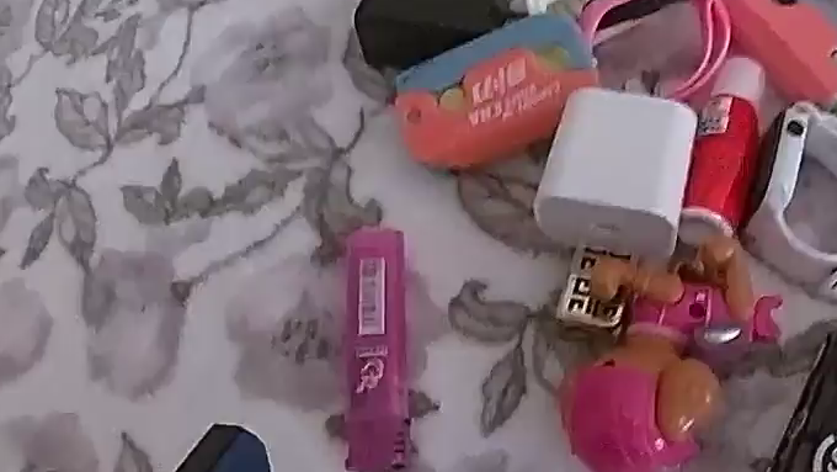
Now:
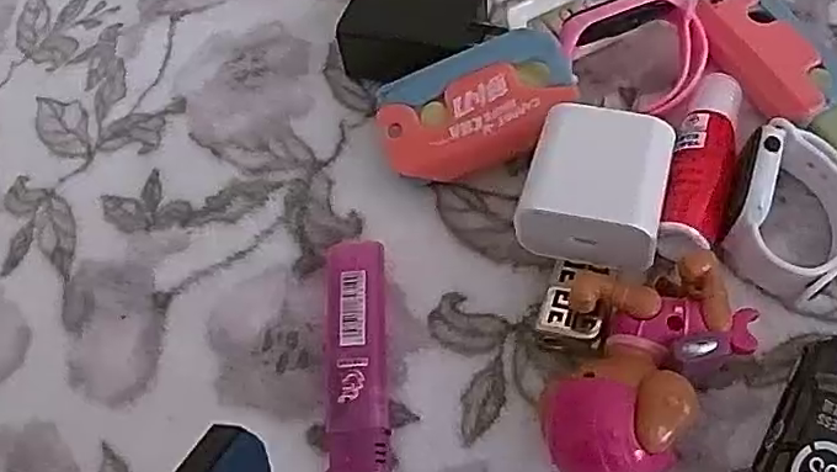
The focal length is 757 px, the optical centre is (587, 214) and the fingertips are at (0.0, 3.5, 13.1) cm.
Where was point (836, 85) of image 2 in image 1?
out of view
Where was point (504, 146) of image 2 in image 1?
[524, 131]
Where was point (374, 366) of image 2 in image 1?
[393, 355]
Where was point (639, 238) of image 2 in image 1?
[661, 225]
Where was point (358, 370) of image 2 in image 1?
[378, 359]
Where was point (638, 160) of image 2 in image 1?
[659, 146]
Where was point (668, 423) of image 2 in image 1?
[690, 412]
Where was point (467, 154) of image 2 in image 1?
[487, 140]
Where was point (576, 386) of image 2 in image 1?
[597, 374]
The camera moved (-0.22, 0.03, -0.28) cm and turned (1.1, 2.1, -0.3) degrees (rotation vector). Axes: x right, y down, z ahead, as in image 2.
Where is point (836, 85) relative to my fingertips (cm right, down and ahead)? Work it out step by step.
In image 1: out of view, so can't triangulate
Estimated depth ≈ 27.8 cm
Right of the camera ≈ 9.6 cm
Down from the camera ≈ -5.0 cm
Offset = (right, down, depth) - fingertips = (9.6, -5.0, 27.8) - (0.0, 3.5, 13.1) = (9.6, -8.5, 14.7) cm
If I closed now, would that point be between the fingertips? no
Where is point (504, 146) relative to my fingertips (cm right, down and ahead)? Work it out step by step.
In image 1: (524, 131)
Lens distortion: small
Without the rotation = (524, 131) rotated by (-1.1, -2.1, 0.3) degrees = (497, 145)
Parallax in x = 497 - 504 = -7 px, too small to triangulate
Estimated depth ≈ 25.7 cm
Right of the camera = (x - centre x) * depth / focal length = (504 - 587) * 25.7 / 757 = -2.8 cm
Down from the camera = (y - centre y) * depth / focal length = (146 - 214) * 25.7 / 757 = -2.3 cm
Offset = (right, down, depth) - fingertips = (-2.8, -2.3, 25.7) - (0.0, 3.5, 13.1) = (-2.8, -5.8, 12.6) cm
If I closed now, would that point be between the fingertips? no
